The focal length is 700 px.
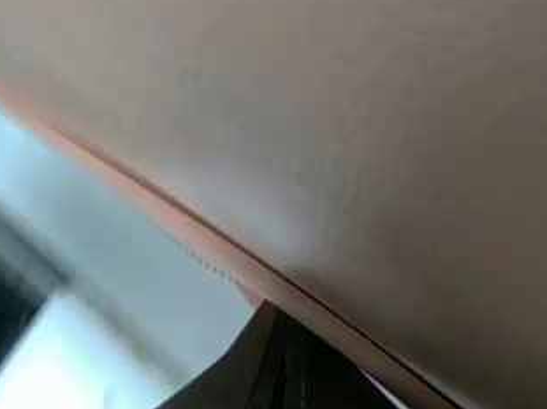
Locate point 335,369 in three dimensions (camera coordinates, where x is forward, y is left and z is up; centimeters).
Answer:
(9.8, -0.9, -2.4)

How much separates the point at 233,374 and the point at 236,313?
16.0 centimetres

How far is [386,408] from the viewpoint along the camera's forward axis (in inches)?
3.31

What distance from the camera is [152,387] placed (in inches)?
10.23

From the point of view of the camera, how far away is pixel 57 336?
0.920 ft

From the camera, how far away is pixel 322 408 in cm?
8.4

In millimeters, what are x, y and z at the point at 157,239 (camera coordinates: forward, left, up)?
(276, 45, -14)

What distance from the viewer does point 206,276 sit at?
265 mm

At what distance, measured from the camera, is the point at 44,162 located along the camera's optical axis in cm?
30.5

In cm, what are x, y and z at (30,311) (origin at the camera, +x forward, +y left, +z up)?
(28.7, 9.8, -4.4)

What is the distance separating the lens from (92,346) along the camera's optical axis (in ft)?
0.897

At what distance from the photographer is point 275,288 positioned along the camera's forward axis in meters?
0.113

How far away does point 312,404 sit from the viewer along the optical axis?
85 mm
